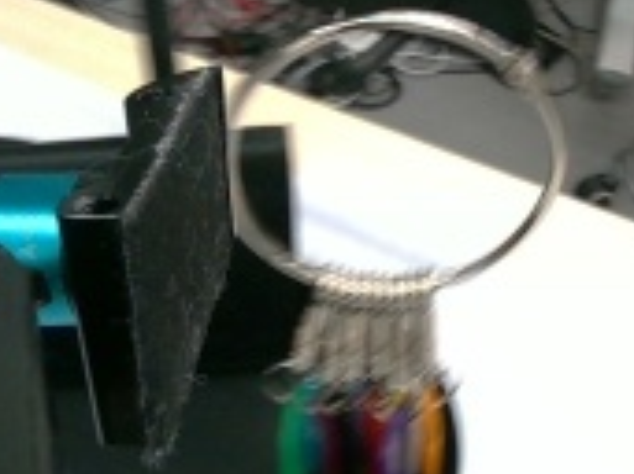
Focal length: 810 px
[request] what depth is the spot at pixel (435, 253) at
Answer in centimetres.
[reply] 38.7
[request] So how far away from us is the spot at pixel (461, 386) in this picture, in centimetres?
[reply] 32.3
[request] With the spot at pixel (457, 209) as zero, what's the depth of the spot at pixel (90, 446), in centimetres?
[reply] -10.0
